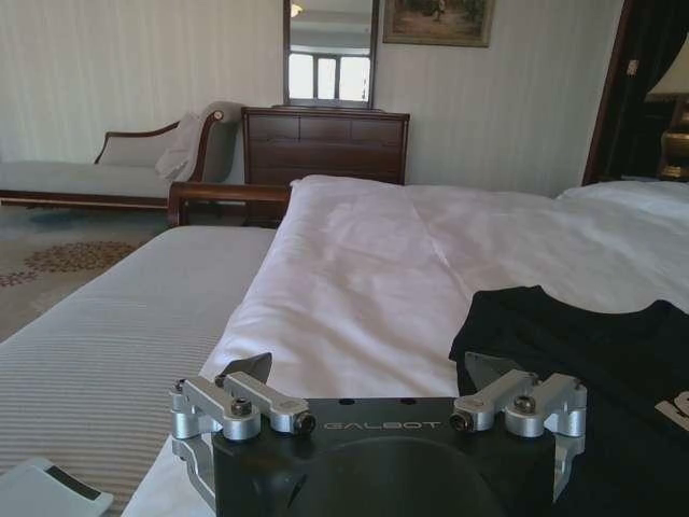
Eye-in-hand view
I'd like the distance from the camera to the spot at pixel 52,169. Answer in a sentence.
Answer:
The distance between the camera and the spot at pixel 52,169 comes out to 2.93 metres.
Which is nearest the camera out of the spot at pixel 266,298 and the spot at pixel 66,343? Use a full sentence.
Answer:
For the spot at pixel 266,298 versus the spot at pixel 66,343, closer to the camera is the spot at pixel 266,298.
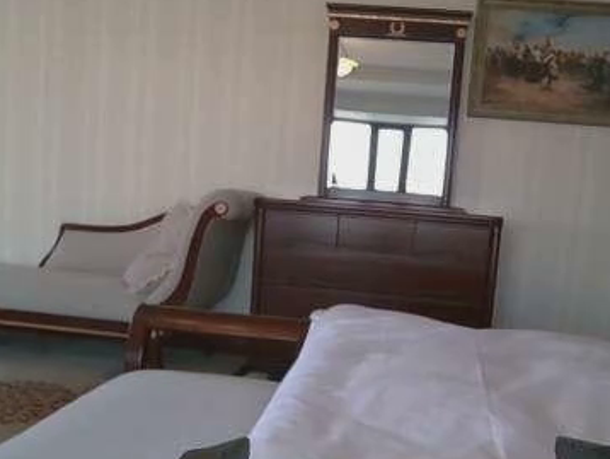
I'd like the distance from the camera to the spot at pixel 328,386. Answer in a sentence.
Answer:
The distance between the camera and the spot at pixel 328,386 comes out to 1.01 metres.
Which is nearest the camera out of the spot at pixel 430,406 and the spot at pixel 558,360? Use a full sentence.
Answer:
For the spot at pixel 430,406 versus the spot at pixel 558,360, closer to the camera is the spot at pixel 430,406.
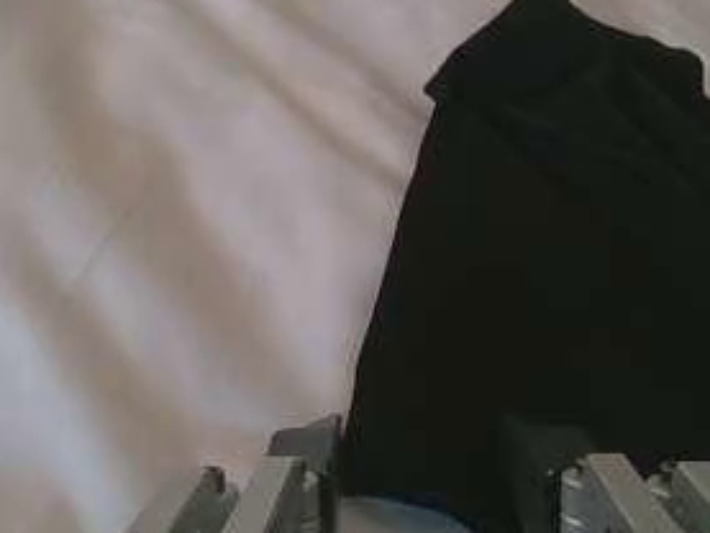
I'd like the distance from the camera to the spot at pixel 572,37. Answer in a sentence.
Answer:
The distance between the camera and the spot at pixel 572,37 comes out to 0.38 metres.
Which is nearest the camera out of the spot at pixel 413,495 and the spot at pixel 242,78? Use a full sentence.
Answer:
For the spot at pixel 413,495 versus the spot at pixel 242,78, closer to the camera is the spot at pixel 413,495.
